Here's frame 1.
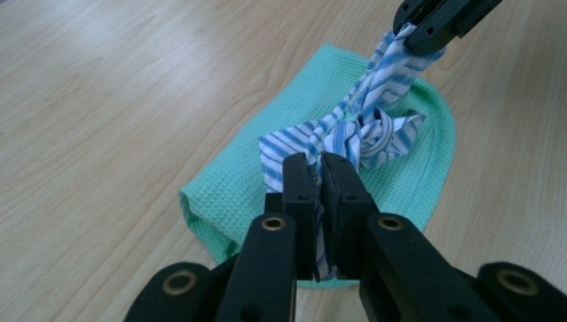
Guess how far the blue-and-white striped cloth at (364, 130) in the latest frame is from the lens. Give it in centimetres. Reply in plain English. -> Approximately 12.9 cm.
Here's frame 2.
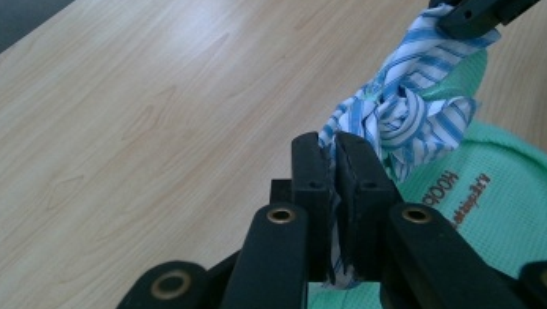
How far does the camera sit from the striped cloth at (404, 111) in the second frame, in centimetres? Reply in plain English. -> Close to 13.5 cm.
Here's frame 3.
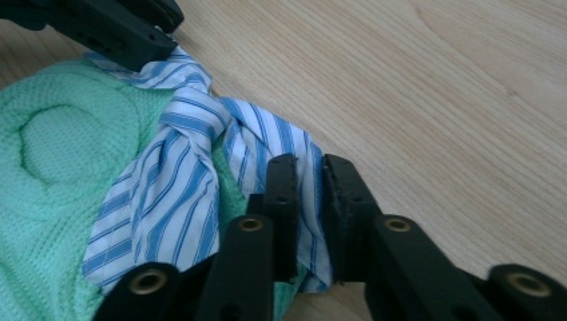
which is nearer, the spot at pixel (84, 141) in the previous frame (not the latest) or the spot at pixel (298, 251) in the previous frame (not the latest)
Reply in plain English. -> Pretty sure it's the spot at pixel (298, 251) in the previous frame (not the latest).
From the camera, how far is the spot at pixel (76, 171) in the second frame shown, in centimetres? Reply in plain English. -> Roughly 26.4 cm.
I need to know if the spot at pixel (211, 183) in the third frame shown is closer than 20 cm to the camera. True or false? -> True.
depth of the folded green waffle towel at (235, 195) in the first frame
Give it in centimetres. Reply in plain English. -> 15.8 cm or so.
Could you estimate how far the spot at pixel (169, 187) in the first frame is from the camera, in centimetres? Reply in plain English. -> 19.1 cm from the camera.
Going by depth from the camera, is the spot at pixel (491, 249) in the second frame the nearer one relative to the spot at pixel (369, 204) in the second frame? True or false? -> False.
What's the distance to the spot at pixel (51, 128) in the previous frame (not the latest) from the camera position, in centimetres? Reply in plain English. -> 28.9 cm or so.
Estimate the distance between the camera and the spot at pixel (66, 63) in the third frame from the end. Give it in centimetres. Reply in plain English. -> About 26.6 cm.
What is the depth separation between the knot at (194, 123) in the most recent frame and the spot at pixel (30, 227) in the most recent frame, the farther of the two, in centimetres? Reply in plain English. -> Around 2.3 cm deeper.
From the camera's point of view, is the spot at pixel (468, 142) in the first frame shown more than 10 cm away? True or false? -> True.
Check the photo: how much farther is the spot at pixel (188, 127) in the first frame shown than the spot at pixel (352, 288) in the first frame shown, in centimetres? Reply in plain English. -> by 6.4 cm
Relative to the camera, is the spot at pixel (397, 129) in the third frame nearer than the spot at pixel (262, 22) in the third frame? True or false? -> True.
